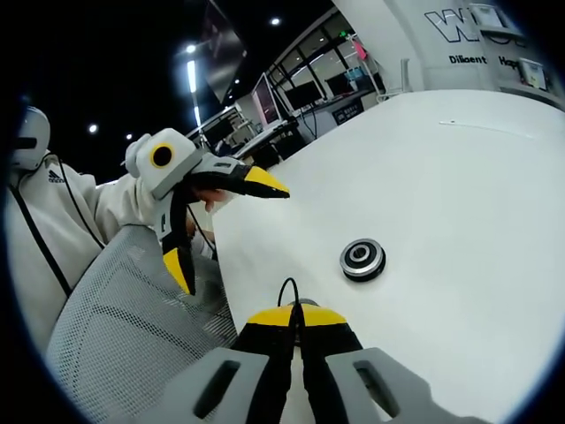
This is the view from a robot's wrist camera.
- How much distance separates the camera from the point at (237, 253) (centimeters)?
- Approximately 31.8 cm
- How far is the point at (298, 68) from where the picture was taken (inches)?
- Approximately 141.0 in
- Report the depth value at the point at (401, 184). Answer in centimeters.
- Approximately 22.5 cm
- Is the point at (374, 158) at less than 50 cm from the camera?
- Yes
